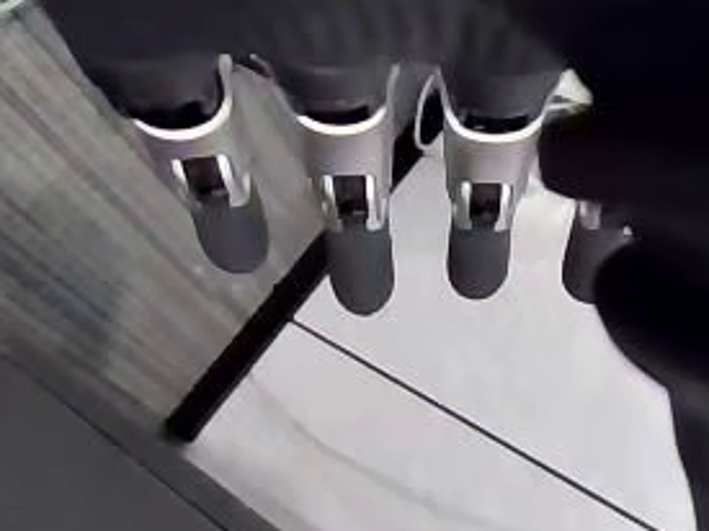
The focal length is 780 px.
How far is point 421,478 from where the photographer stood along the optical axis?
2.760 ft

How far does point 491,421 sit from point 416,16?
0.814 metres

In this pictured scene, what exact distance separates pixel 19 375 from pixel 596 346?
601 millimetres

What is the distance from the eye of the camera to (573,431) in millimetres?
811

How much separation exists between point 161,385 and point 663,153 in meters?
0.984

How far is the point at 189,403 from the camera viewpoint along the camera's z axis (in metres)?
1.011

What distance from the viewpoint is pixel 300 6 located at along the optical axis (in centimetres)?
7.7

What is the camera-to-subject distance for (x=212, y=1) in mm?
79

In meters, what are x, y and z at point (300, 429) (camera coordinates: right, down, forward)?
(-0.064, 0.197, 0.927)

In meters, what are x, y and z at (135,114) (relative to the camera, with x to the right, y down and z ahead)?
(-0.031, -0.021, 0.125)

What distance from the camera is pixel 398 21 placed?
0.249ft

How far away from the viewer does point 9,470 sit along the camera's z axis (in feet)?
1.437

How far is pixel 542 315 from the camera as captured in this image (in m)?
0.901

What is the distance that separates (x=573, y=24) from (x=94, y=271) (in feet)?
2.833

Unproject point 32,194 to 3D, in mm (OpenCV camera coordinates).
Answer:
(-297, -59, 800)

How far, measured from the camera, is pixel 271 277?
3.453 ft
